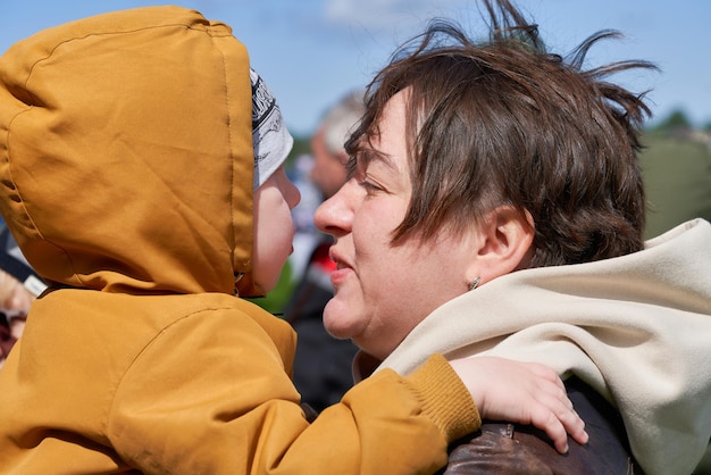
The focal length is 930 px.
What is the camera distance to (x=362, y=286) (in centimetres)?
241

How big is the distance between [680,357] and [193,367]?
3.59 feet

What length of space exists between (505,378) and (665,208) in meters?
2.87

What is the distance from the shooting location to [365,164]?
8.12ft

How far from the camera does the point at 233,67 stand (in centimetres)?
229

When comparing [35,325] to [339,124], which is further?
[339,124]

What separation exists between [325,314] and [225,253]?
349mm

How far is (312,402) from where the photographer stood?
5.34 meters

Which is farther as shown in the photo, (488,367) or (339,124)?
(339,124)

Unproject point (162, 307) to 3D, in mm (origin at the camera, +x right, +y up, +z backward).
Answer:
(-429, -156, -2076)

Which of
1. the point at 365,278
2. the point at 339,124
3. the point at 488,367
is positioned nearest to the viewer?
the point at 488,367

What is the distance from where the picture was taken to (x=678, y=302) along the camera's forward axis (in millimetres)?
2285

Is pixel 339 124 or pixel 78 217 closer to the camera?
pixel 78 217

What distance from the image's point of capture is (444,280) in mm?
2348

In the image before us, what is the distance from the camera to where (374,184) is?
2416 millimetres

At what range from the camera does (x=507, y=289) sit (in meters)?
2.18

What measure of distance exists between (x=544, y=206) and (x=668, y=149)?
9.44ft

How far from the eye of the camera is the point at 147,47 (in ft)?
7.16

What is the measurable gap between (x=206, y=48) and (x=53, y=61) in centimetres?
36

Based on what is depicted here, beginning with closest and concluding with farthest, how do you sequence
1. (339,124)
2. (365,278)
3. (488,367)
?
(488,367), (365,278), (339,124)

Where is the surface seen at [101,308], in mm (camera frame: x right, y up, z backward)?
(-575, -161, -2113)

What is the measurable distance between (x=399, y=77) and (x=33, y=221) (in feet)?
3.37

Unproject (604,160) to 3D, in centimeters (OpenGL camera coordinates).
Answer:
(63, 19, -234)
